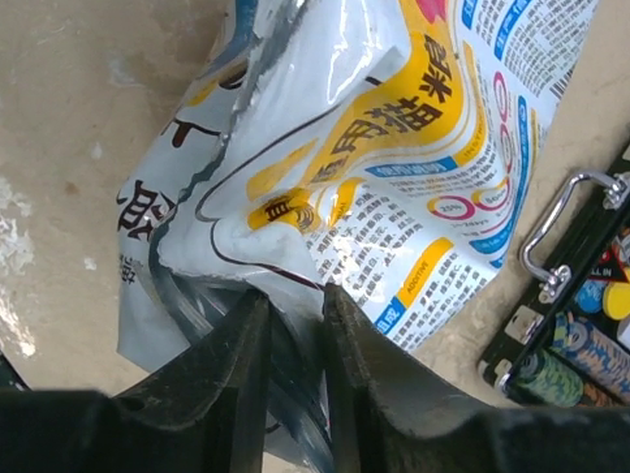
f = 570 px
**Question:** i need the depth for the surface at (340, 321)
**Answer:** 4.7 inches

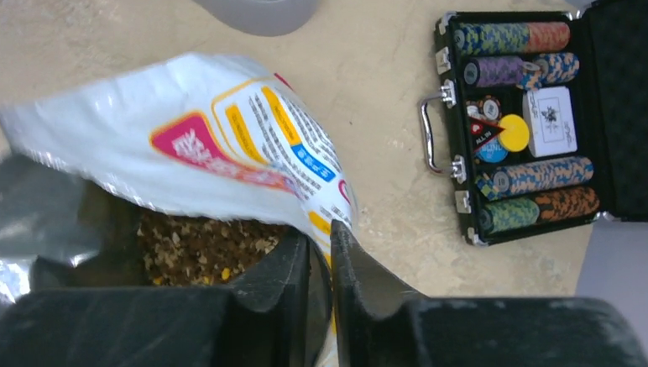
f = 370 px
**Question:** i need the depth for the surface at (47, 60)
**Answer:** 14.8 inches

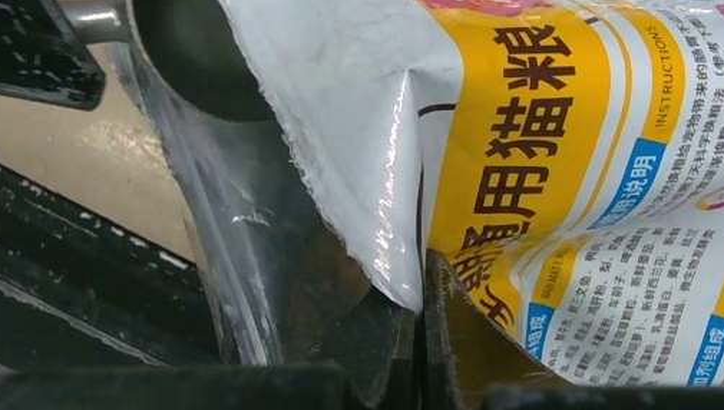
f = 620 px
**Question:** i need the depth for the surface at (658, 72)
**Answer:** 5.3 inches

